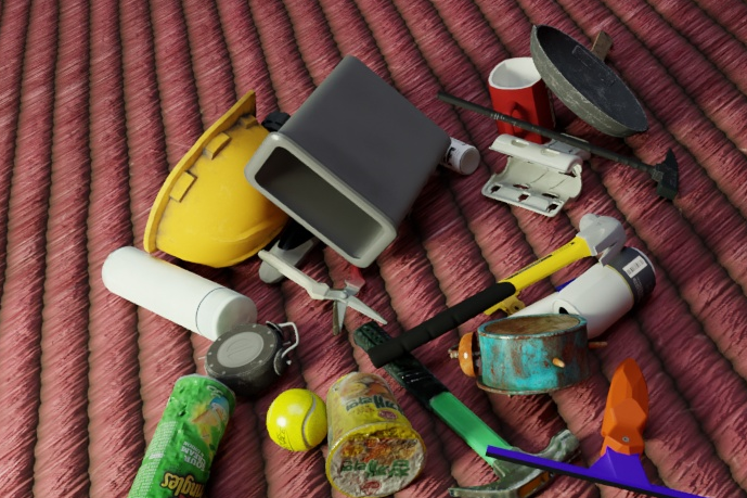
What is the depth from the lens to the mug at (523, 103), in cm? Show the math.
Edges: (527, 56), (527, 140)
Physical size across the line of sight ≈ 11.6 cm
Size in the image = 140 − 56 = 84 px
Focal length ≈ 990 px
Distance from the camera = focal length × physical size / size in the image = 990 × 11.6 / 84 = 136.7 cm
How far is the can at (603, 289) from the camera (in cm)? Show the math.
Edges: (557, 312), (643, 252)
Physical size across the line of sight ≈ 11.6 cm
Size in the image = √((643 − 557)² + (312 − 252)²) = 105 px
Distance from the camera = focal length × physical size / size in the image = 990 × 11.6 / 105 = 109.4 cm
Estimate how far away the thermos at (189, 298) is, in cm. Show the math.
Edges: (108, 255), (252, 323)
Physical size across the line of sight ≈ 20.0 cm
Size in the image = √((252 − 108)² + (323 − 255)²) = 159 px
Distance from the camera = focal length × physical size / size in the image = 990 × 20.0 / 159 = 124.5 cm
